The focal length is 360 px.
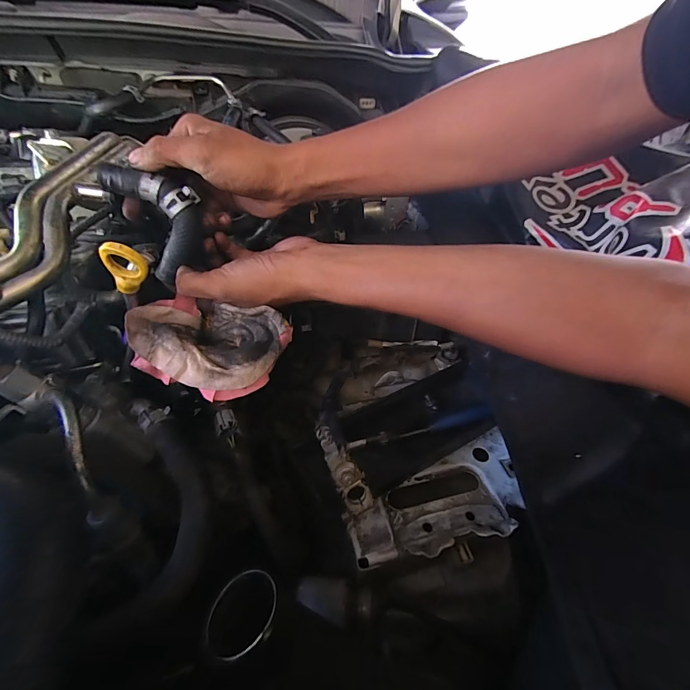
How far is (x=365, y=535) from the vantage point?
0.36 metres

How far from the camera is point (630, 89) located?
9.42 inches

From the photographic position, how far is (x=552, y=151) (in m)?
0.28

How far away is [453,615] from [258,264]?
0.36 metres

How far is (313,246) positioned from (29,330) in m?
0.25

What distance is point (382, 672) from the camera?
23.5 cm

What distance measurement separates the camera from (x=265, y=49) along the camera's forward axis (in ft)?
1.76

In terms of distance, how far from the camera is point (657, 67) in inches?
8.81

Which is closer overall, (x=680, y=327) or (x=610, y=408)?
(x=680, y=327)

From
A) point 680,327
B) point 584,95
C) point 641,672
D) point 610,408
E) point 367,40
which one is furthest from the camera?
point 367,40

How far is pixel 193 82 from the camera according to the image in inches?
21.73

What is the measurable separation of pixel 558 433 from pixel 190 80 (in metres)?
0.68

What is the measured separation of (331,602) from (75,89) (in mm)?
781

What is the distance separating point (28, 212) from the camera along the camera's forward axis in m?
0.29

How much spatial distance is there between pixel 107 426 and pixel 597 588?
1.188 feet

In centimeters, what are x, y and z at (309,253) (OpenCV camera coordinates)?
(-3.1, -8.0, 31.0)

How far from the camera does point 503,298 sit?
25.1cm

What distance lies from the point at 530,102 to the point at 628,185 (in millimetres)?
202

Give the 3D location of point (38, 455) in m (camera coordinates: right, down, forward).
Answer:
(-0.201, 0.073, 0.235)

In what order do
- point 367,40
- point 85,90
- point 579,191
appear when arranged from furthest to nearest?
point 367,40 > point 85,90 > point 579,191

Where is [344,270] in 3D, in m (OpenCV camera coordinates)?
(0.000, -0.062, 0.296)

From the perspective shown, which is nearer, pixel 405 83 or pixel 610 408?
pixel 610 408

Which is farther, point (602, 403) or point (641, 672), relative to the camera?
point (602, 403)
